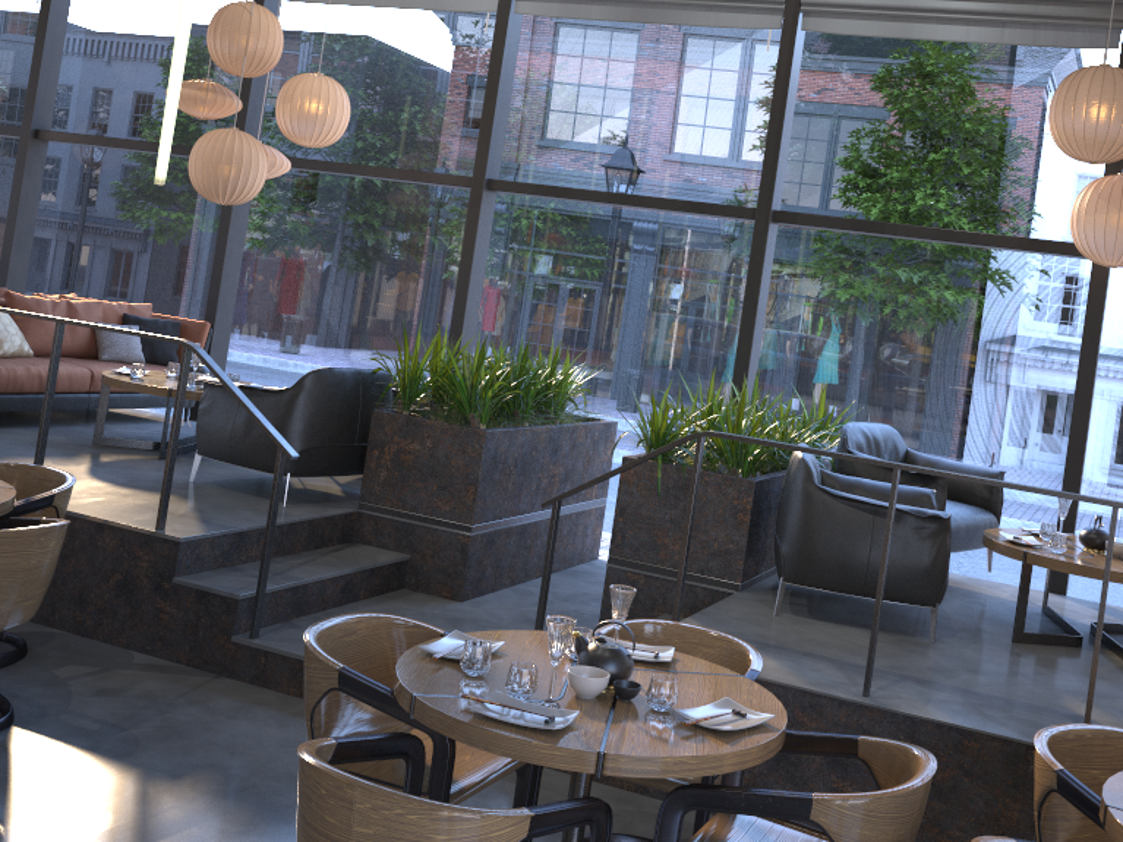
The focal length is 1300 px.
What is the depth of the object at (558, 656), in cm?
340.0
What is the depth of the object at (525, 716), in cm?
327.2
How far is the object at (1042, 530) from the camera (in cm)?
667.8
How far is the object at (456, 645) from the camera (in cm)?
375.1
